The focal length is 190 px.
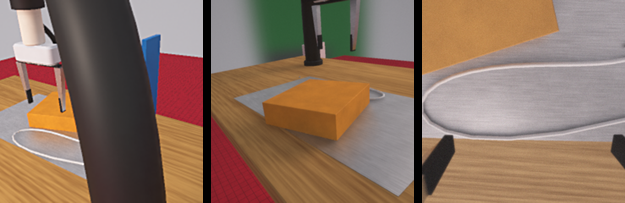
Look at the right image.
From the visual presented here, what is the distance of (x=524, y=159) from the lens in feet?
0.88

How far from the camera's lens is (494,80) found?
0.753 feet

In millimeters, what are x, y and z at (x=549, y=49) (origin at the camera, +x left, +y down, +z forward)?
(-30, -60, 221)

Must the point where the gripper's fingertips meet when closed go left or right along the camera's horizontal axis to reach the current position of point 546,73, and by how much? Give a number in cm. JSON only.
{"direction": "right", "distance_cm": 2.1}

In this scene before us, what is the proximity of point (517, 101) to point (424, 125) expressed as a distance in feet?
0.42

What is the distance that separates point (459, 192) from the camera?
282 mm

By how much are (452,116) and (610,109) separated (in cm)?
20.2

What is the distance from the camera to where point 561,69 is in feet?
0.75

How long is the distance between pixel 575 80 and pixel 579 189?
0.17m

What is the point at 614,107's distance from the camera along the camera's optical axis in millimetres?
246

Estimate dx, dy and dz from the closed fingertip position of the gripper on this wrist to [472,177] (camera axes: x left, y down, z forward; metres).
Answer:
(0.081, 0.082, 0.143)

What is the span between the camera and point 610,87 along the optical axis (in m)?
0.24

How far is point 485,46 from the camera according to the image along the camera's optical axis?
171mm

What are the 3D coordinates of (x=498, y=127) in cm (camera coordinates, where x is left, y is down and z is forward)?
(3.3, 3.4, 24.9)

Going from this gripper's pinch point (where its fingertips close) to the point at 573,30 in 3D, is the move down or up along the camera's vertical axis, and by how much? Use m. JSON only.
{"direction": "up", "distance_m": 0.108}

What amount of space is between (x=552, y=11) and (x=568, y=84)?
95 mm

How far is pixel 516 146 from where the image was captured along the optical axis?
0.854 feet

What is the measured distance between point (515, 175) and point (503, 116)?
93 mm

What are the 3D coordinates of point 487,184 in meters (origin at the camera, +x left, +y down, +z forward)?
(0.053, 0.122, 0.279)

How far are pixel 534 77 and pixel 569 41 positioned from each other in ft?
0.19

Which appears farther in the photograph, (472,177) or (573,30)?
(472,177)

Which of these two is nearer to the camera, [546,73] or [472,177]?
[546,73]

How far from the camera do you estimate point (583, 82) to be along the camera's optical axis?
0.23 meters
